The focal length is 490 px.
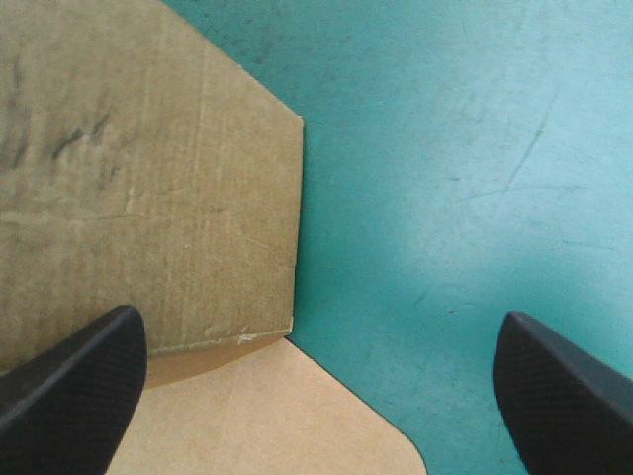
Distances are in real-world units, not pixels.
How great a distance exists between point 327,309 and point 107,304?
123mm

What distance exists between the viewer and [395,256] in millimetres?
217

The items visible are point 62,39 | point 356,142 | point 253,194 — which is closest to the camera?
point 62,39

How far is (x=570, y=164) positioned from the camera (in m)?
0.192

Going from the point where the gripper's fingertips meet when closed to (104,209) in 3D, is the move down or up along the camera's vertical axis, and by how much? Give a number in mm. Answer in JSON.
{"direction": "up", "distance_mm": 33}

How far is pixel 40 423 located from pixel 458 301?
164mm

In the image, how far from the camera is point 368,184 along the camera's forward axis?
22.4 centimetres

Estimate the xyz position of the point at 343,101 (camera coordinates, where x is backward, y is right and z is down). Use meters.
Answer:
(-0.231, 0.014, -0.053)

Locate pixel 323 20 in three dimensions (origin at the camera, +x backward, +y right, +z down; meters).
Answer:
(-0.238, 0.004, -0.094)

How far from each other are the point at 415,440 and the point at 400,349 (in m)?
0.037

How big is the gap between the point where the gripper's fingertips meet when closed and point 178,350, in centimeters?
4.8

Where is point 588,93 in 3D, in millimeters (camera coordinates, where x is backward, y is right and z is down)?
(-191, 106, -47)

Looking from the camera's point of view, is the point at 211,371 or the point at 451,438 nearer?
the point at 451,438

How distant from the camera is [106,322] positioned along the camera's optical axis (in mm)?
106

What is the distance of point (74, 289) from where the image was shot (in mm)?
111

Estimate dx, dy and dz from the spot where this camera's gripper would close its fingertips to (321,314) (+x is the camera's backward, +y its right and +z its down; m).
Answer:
(-0.105, 0.002, 0.014)

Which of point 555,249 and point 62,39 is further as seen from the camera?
point 555,249

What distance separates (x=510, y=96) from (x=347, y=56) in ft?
0.249

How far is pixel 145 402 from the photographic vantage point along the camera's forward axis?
262 mm

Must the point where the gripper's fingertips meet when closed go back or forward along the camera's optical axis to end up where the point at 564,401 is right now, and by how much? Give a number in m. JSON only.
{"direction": "back", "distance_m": 0.030}

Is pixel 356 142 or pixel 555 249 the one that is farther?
pixel 356 142

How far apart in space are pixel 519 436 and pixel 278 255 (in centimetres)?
12.2

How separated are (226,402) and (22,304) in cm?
16.3

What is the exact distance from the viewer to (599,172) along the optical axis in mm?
188

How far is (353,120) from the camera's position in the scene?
0.750 feet

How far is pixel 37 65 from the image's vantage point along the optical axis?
101 millimetres

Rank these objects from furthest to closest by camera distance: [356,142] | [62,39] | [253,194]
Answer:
[356,142] → [253,194] → [62,39]
